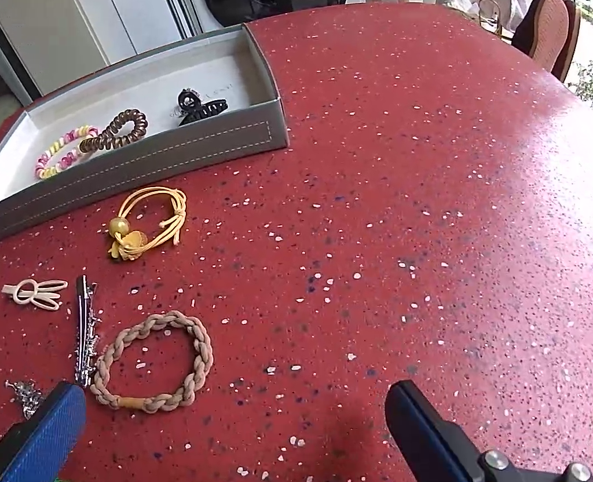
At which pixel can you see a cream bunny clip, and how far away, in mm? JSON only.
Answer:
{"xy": [36, 292], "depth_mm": 177}

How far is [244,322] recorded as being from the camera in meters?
0.156

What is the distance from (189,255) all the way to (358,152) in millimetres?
122

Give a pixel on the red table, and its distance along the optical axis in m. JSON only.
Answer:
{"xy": [447, 236], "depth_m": 0.173}

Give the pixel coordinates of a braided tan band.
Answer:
(154, 363)

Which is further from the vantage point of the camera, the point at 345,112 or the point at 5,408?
the point at 345,112

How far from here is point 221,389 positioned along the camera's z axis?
0.137m

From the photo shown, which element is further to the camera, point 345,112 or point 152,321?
point 345,112

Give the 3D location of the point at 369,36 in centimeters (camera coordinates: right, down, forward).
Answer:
(9.2, -23.5, 35.7)

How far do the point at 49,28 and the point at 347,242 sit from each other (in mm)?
1086

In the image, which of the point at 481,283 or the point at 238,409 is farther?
the point at 481,283

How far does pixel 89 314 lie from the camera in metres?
0.159

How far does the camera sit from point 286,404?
5.15 inches

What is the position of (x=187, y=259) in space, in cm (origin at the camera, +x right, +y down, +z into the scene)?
(-5.8, 0.9, 18.4)

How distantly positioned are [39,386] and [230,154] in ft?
0.600

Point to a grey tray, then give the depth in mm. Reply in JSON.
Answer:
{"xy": [128, 166], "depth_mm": 213}

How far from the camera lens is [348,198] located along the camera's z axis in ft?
0.646

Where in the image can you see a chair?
(545, 33)

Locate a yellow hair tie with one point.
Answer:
(149, 224)

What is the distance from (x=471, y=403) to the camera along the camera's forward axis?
12.1 centimetres

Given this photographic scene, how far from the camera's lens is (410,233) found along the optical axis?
17.7 cm

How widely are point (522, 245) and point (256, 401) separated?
0.510 feet

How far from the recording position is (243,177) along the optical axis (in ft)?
0.720
